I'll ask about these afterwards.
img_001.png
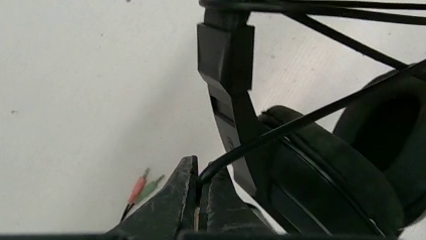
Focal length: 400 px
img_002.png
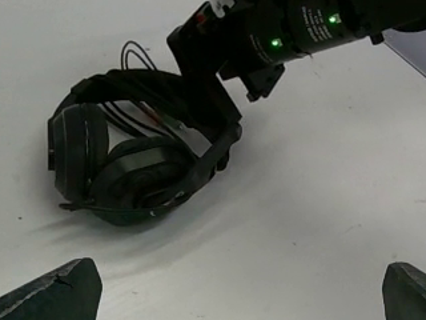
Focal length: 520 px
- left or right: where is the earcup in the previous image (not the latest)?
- Right
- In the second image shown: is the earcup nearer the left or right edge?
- Left
